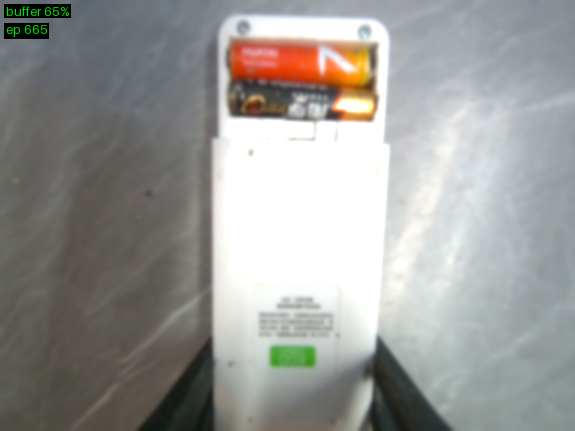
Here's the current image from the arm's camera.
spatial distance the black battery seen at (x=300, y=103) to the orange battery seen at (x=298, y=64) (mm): 12
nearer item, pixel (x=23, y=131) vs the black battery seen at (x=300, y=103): black battery seen at (x=300, y=103)
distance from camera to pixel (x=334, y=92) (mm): 75
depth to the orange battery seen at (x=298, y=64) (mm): 76
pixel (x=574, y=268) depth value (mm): 88
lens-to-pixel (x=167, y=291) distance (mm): 101
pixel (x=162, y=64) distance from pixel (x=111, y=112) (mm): 26
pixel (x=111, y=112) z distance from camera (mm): 94
